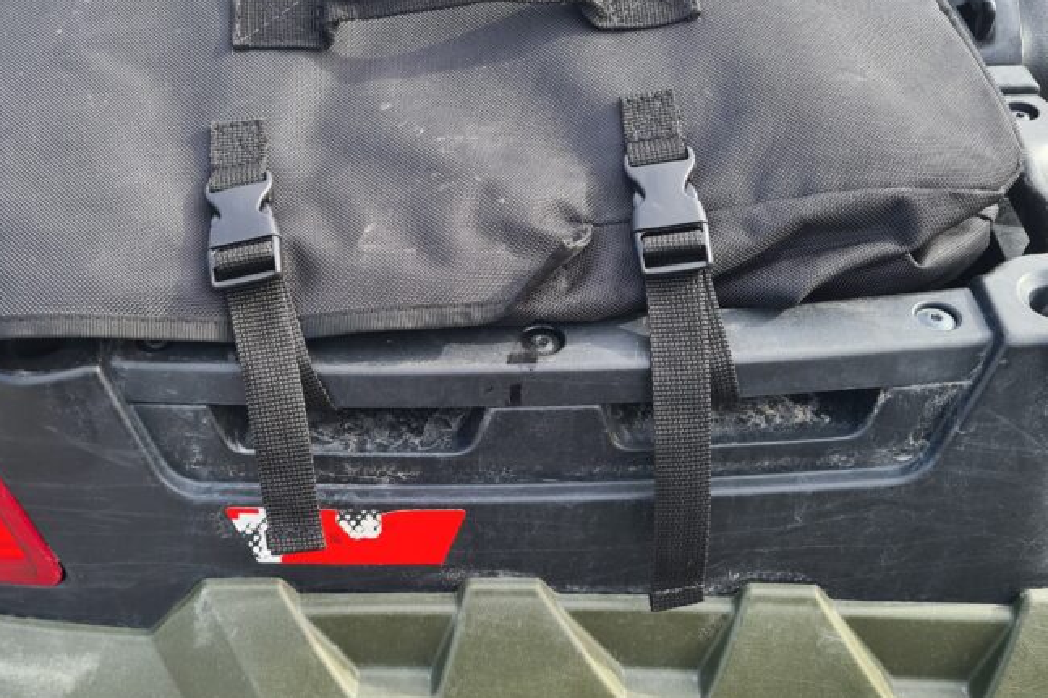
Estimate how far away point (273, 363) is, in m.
0.528
